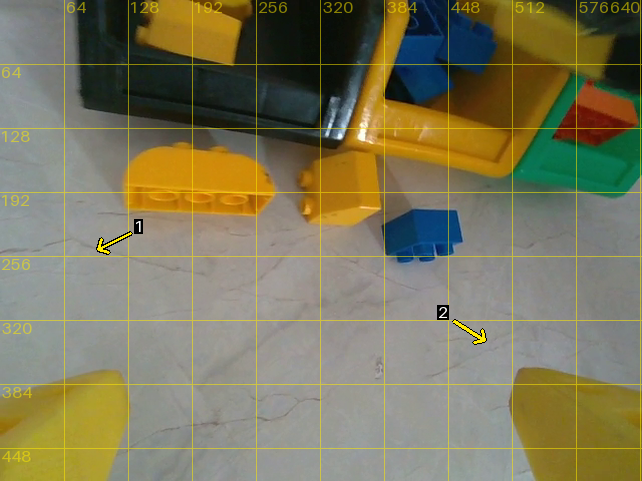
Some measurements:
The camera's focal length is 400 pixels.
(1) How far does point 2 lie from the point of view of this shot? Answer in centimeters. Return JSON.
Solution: {"value_cm": 24.7}
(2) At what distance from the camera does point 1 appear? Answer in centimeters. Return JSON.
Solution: {"value_cm": 17.4}
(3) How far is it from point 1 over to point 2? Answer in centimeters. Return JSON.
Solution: {"value_cm": 22.4}
